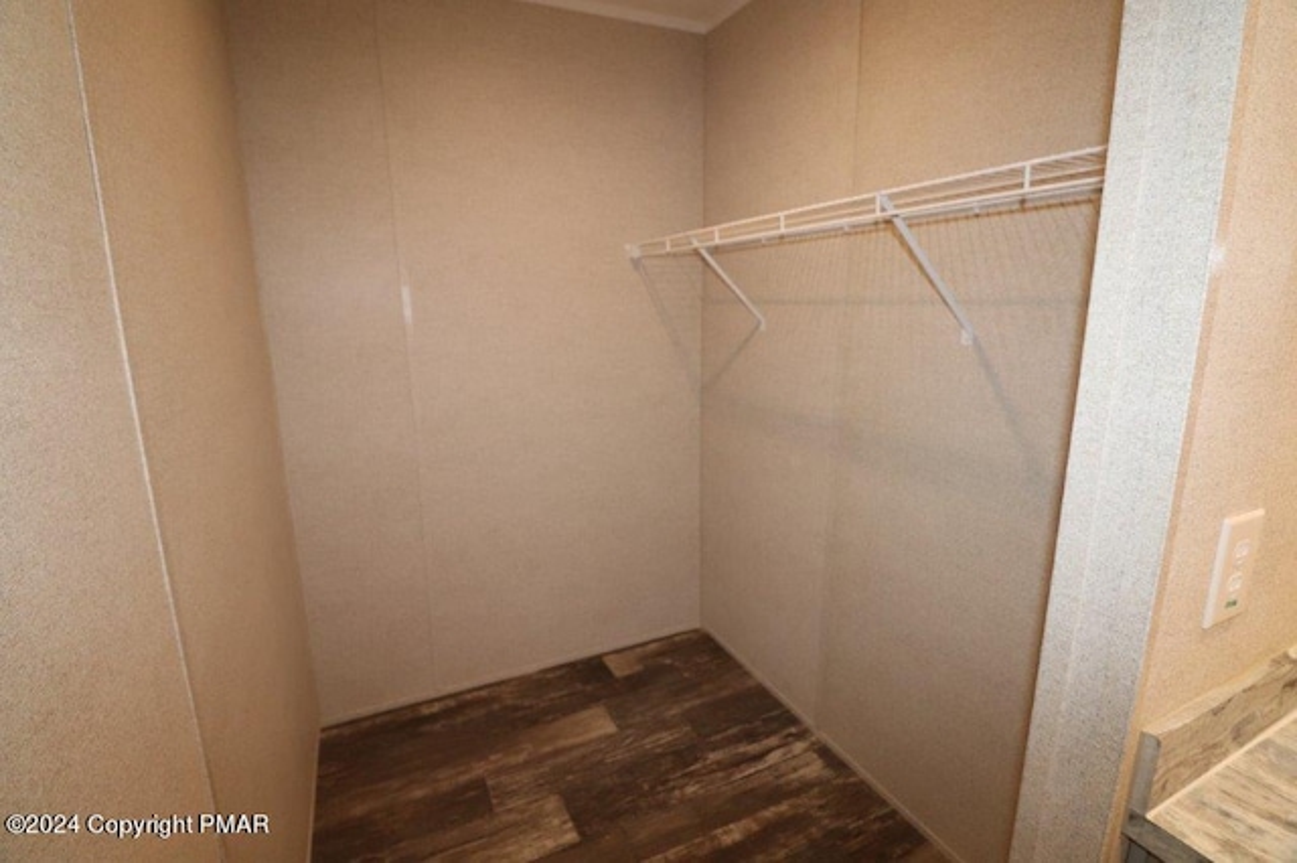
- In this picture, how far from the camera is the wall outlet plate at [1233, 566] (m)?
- 0.699 m
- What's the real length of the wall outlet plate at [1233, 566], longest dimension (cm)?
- 13.1 cm
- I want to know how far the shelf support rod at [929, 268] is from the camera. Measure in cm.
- 117.9 cm
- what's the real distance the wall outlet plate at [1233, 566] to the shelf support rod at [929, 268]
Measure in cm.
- 65.2 cm
